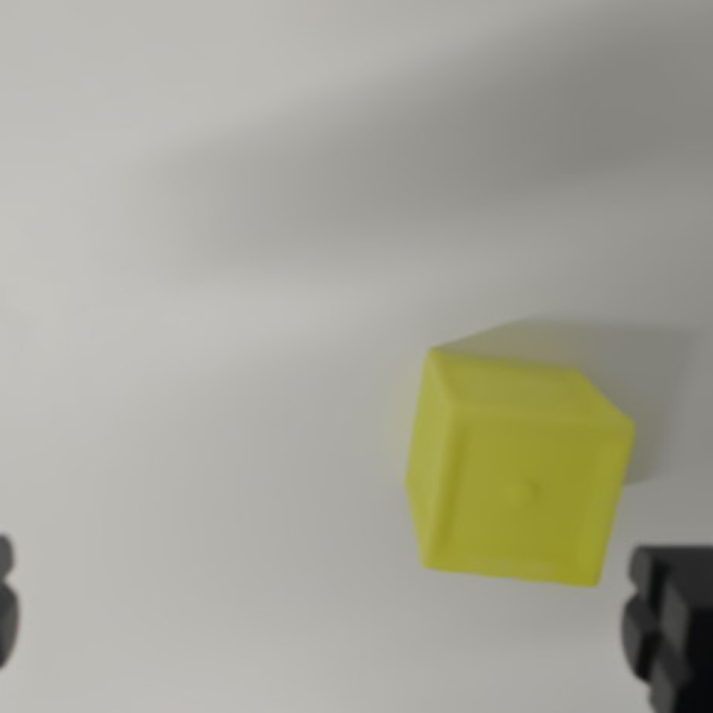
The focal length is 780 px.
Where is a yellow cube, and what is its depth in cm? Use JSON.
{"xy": [522, 445], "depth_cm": 22.1}
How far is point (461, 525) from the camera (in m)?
0.230
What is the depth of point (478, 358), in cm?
26.8
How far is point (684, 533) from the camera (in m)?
0.287
